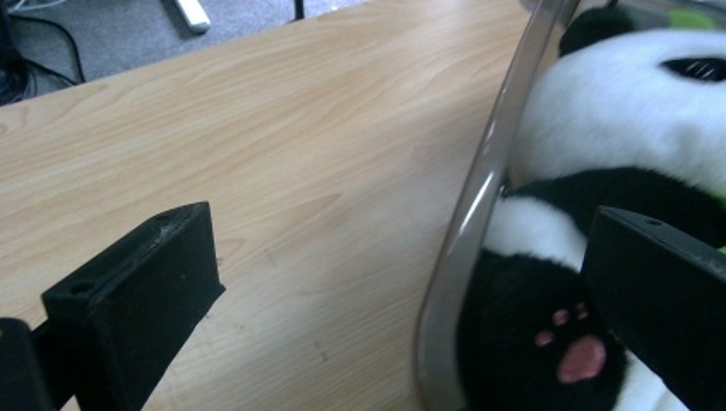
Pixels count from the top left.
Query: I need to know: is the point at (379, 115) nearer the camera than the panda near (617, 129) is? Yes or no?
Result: No
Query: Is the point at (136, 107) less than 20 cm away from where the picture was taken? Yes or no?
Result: No
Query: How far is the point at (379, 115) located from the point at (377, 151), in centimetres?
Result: 3.8
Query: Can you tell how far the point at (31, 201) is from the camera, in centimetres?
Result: 24.9
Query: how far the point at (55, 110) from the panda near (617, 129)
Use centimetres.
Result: 37.4
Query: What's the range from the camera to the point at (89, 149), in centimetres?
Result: 27.3
